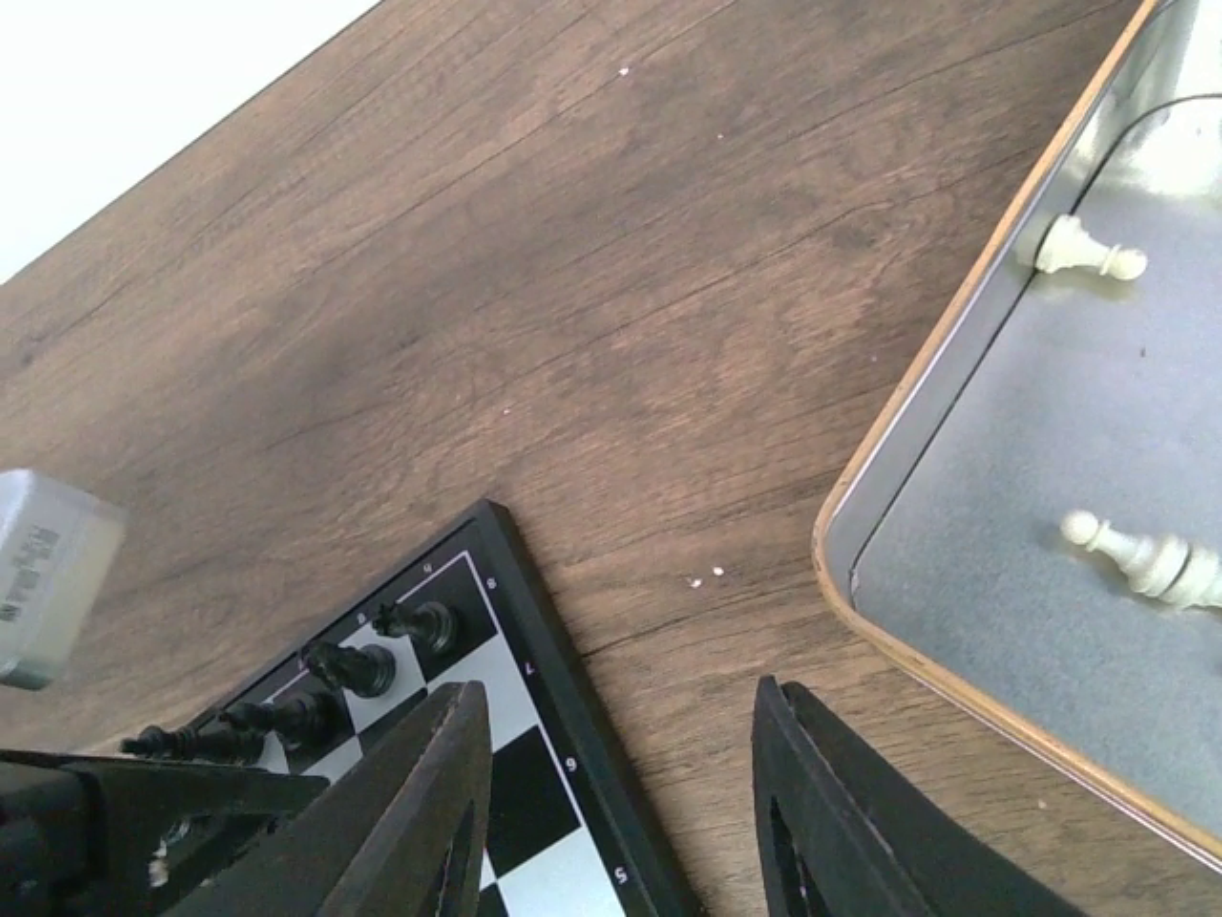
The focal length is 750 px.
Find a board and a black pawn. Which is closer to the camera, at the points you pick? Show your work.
Board: at (579, 845), depth ≈ 20.6 cm
Black pawn: at (430, 621), depth ≈ 24.1 cm
Comparison: 20.6 < 24.1
Closer to the camera: board
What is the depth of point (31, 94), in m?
0.462
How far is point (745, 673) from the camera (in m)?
0.218
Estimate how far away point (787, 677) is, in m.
0.213
